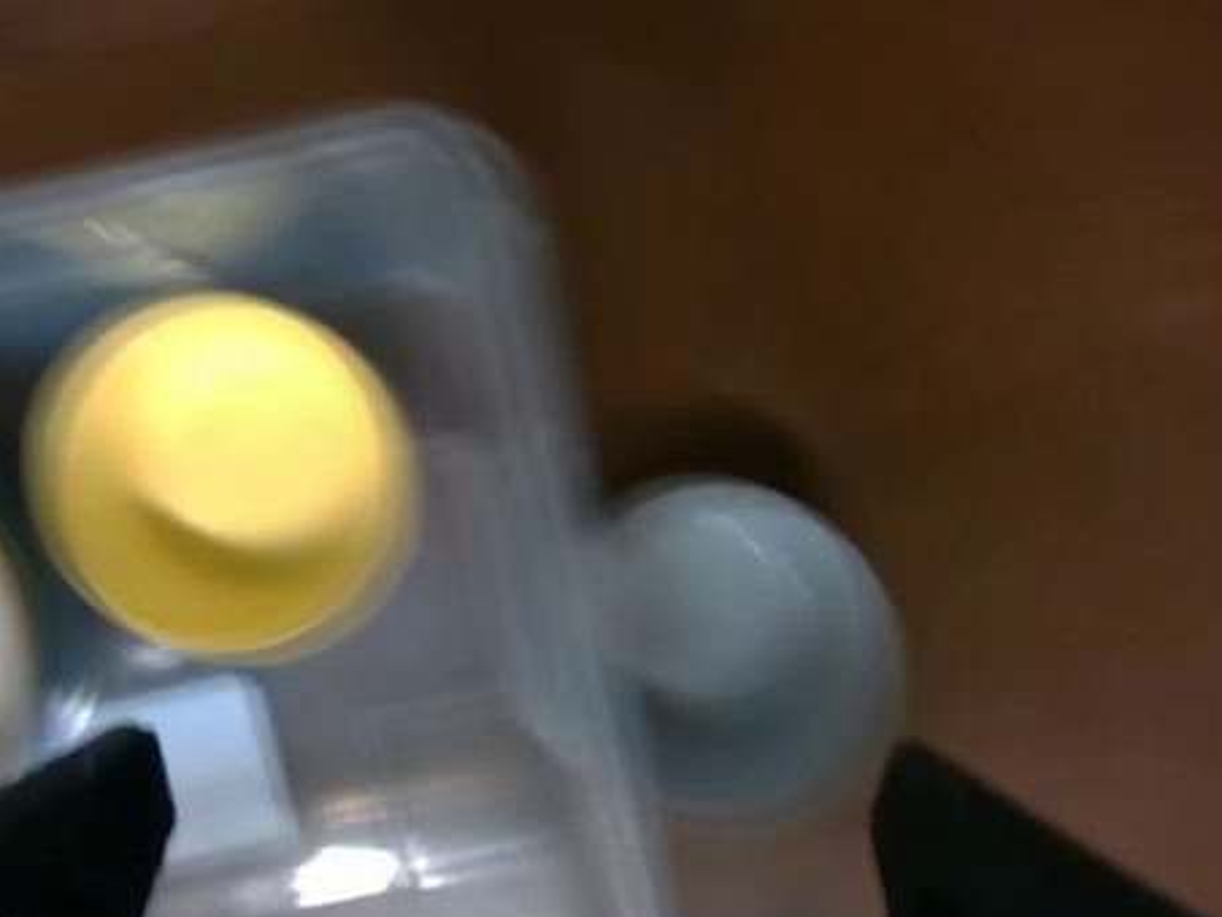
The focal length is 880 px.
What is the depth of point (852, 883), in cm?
36.7
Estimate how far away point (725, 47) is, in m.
0.342
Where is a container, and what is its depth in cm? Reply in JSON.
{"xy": [417, 837], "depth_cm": 36.2}
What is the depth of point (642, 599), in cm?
35.7
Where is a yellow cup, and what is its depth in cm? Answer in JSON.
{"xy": [220, 455], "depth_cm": 31.7}
